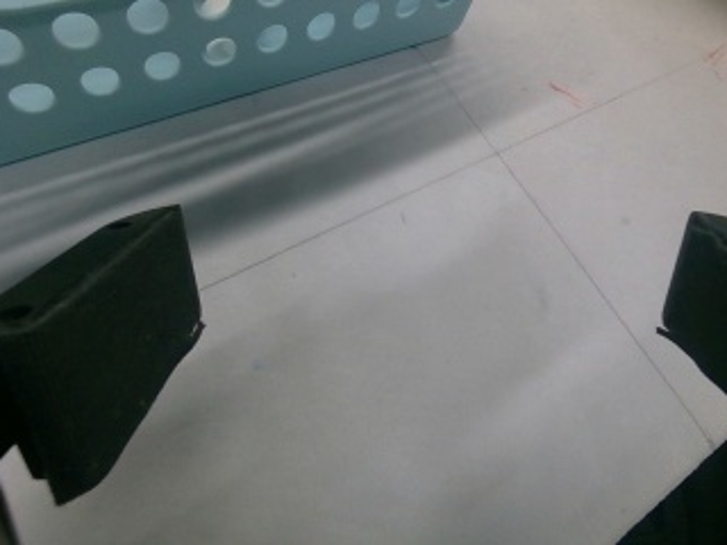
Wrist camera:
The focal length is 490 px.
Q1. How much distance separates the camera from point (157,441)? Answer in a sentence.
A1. The distance from the camera to point (157,441) is 116mm.

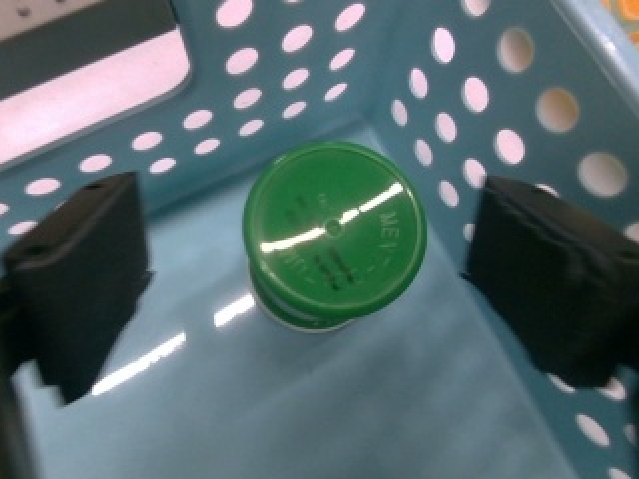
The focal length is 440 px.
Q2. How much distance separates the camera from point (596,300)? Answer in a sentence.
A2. The distance from the camera to point (596,300) is 65mm.

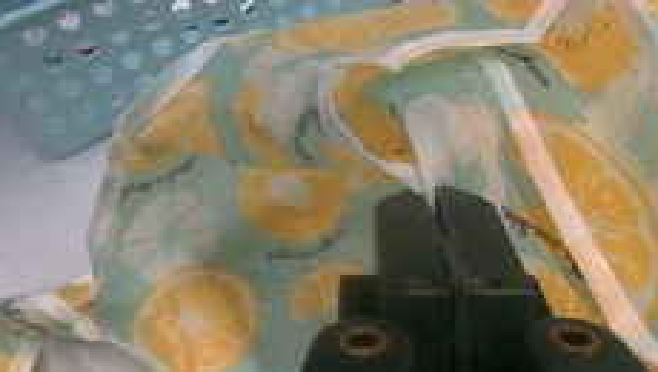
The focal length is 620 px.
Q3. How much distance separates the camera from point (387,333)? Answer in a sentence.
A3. The distance from the camera to point (387,333) is 72mm.

